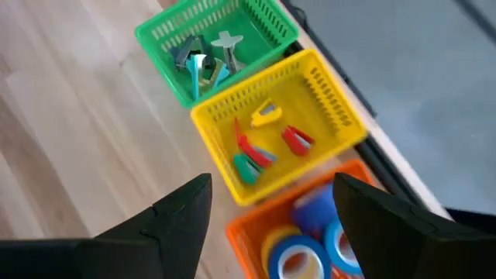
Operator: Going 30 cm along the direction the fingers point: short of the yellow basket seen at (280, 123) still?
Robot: no
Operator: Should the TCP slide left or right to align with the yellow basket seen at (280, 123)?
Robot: right
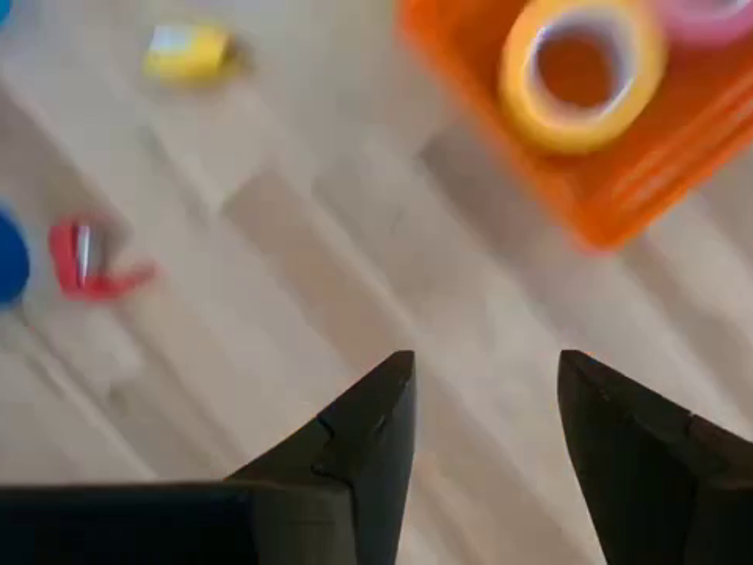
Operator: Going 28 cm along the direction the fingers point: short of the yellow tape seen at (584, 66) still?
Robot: no
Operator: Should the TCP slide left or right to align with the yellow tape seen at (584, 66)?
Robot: right
